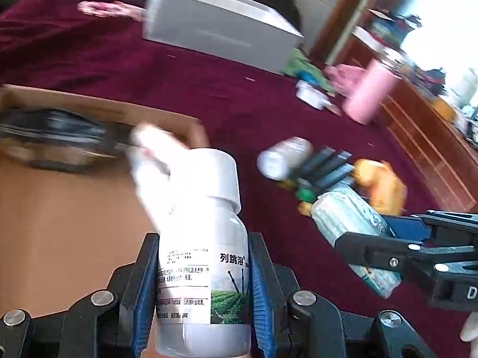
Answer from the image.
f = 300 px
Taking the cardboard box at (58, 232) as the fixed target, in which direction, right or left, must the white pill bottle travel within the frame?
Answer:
left
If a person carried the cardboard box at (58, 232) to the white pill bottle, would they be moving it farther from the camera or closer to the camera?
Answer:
closer
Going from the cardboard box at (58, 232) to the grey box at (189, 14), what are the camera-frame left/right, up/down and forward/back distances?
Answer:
8.4 cm right, then 30.4 cm up, then 25.7 cm forward
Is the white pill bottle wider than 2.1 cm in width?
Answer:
yes
